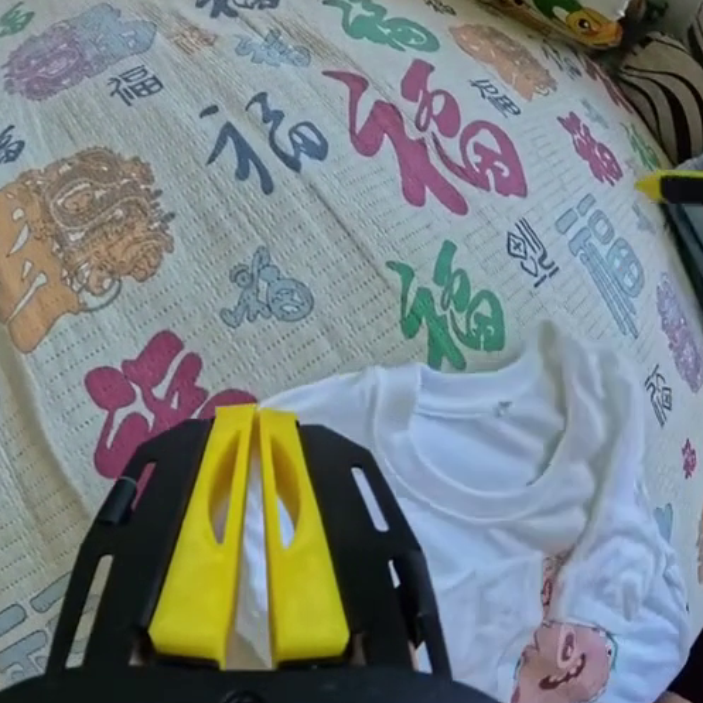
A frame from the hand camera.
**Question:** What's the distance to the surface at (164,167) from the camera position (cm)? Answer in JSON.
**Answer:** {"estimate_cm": 32.5}

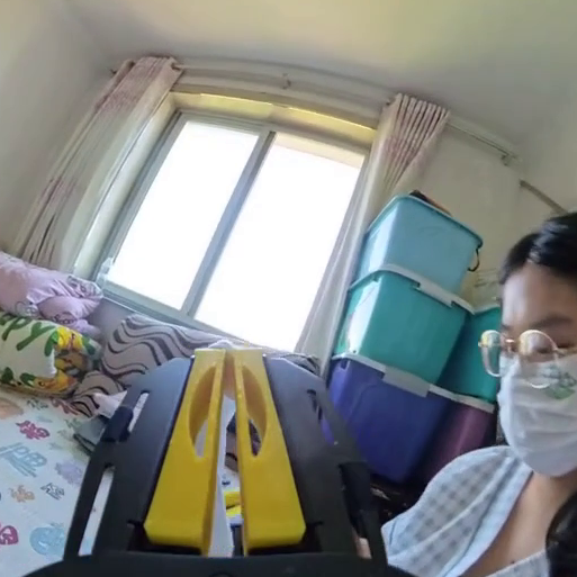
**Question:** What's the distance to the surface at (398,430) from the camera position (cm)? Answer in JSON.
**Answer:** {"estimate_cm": 100.8}

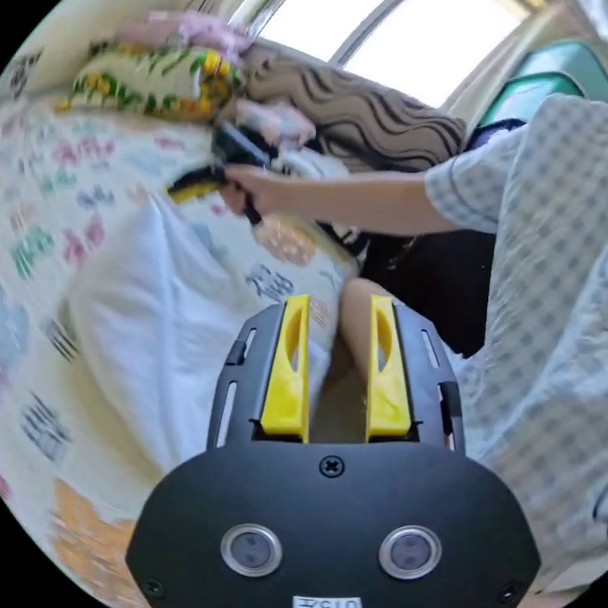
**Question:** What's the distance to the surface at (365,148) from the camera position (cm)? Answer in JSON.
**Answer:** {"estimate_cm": 80.6}

